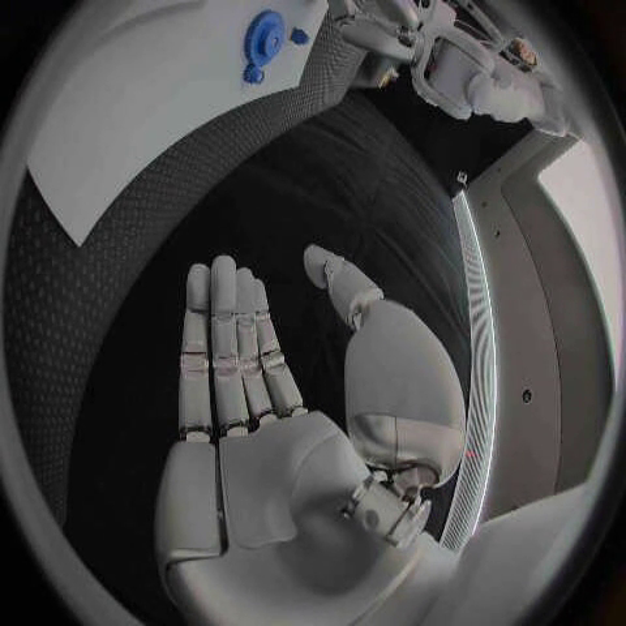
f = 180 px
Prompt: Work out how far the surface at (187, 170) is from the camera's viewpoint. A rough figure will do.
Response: Roughly 16cm.

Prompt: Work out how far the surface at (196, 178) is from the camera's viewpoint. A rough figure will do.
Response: Roughly 19cm.

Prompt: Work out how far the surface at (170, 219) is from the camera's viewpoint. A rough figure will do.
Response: Roughly 18cm.

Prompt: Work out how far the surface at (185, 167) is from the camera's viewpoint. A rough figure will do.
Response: Roughly 16cm.

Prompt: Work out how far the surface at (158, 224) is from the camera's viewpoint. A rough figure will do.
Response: Roughly 17cm.

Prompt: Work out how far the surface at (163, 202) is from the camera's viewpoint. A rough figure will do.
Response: Roughly 15cm.

